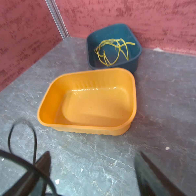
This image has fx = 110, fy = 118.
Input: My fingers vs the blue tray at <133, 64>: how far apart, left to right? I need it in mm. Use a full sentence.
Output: The off-center distance of the blue tray at <133, 64> from the gripper centerline is 125 millimetres right.
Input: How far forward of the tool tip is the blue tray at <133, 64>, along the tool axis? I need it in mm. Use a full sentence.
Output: Counting only the direction the gripper points, the blue tray at <133, 64> is ahead of the jaw tips by 258 millimetres.
